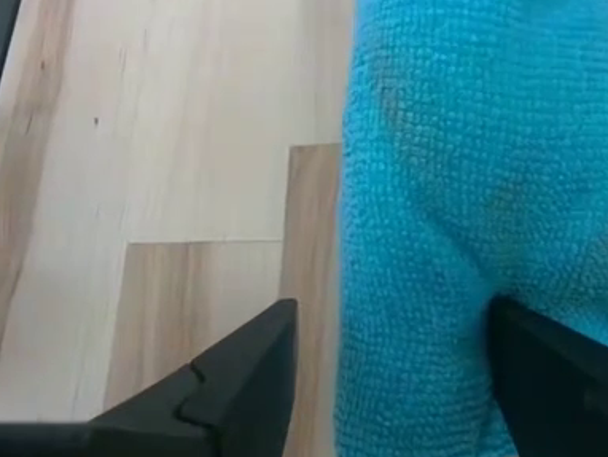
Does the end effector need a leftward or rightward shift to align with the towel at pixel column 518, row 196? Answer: For the towel, it's right.
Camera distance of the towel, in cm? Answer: Approximately 9.5 centimeters.
